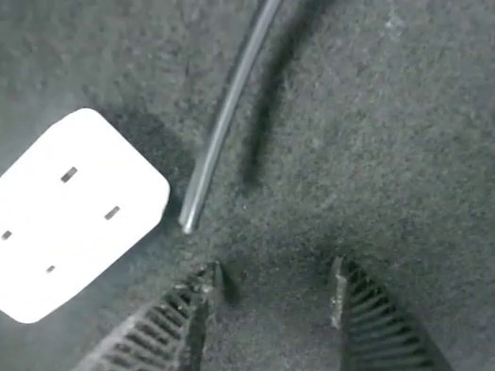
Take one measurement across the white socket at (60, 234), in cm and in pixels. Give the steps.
Physical span ≈ 3.6 cm
Edges: (1, 175), (100, 273)
Apparent span = √((100 − 1)² + (273 − 175)²) = 139 px
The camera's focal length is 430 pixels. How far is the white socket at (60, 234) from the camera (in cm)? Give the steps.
Depth = focal length × physical span / apparent span = 430 × 3.6 / 139 = 11.1 cm
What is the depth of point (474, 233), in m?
0.122
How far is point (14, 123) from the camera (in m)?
0.117
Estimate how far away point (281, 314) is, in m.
0.132
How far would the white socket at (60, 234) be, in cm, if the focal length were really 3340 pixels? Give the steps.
Depth = focal length × physical span / apparent span = 3340 × 3.6 / 139 = 86.5 cm
